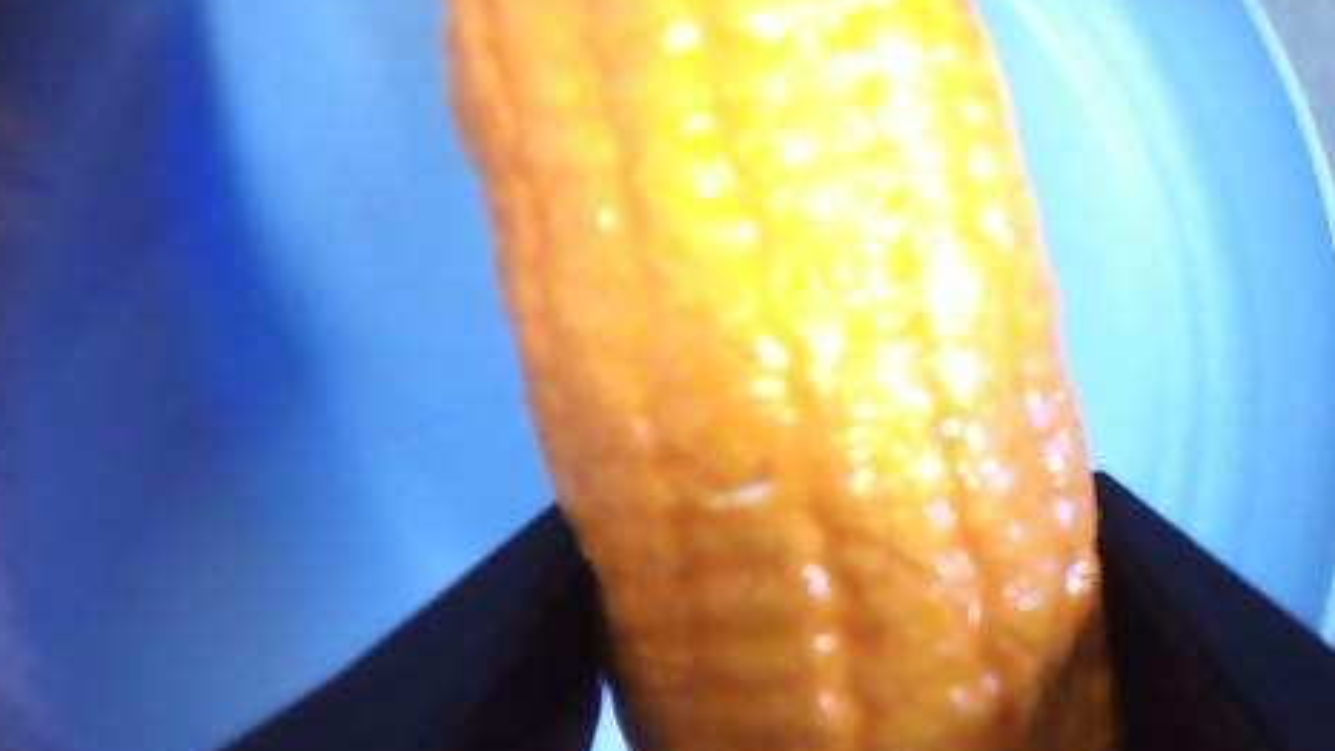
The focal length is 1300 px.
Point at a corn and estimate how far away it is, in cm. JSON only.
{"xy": [763, 227], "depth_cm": 9.0}
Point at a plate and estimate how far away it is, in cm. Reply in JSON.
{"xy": [1176, 342], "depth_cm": 32.0}
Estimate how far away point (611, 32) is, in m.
0.092
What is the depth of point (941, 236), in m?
0.094
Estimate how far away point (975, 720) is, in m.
0.090
